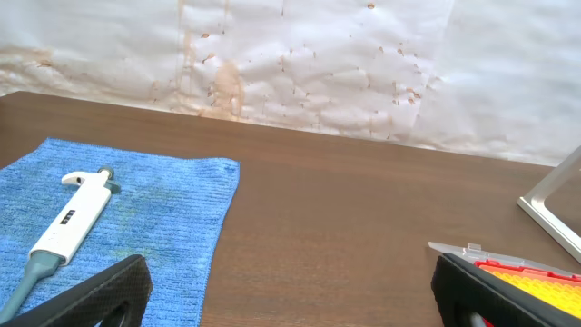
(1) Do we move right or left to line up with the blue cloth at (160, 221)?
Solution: left
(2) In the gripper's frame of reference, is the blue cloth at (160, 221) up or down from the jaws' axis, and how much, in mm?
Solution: down by 134 mm
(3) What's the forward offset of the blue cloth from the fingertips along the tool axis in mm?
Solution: 191 mm
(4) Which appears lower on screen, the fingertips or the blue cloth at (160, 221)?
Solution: the fingertips
